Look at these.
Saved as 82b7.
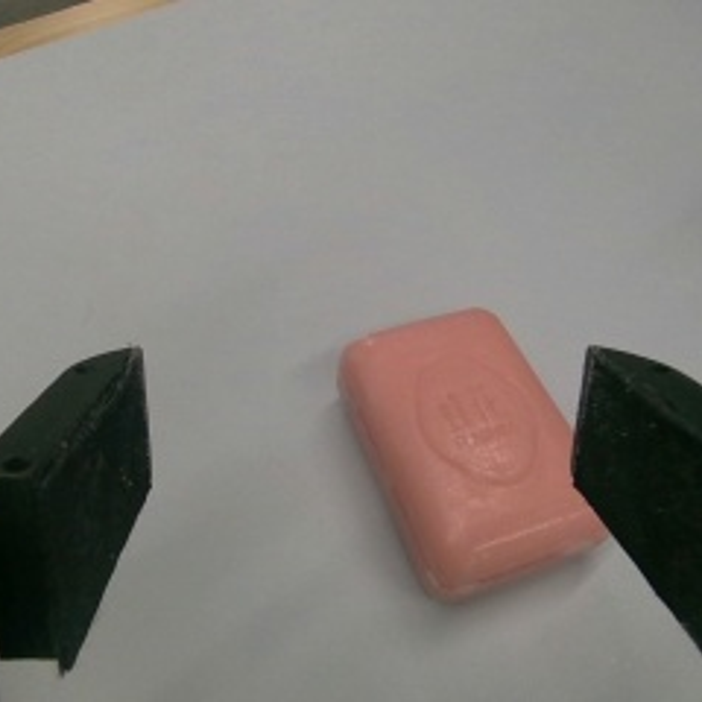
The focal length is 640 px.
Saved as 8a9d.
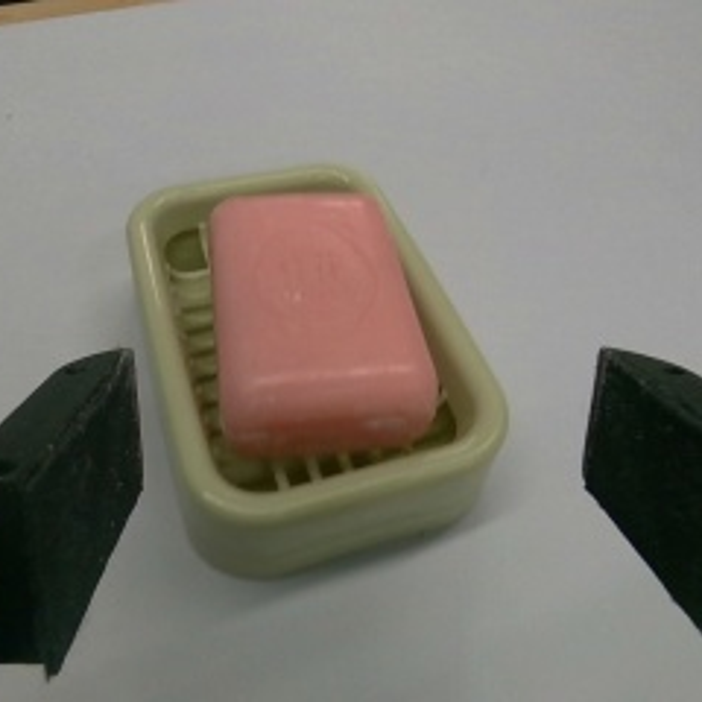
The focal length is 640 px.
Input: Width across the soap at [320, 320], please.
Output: 5.3 centimeters
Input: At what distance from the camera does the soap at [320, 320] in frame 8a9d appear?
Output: 16.1 centimeters
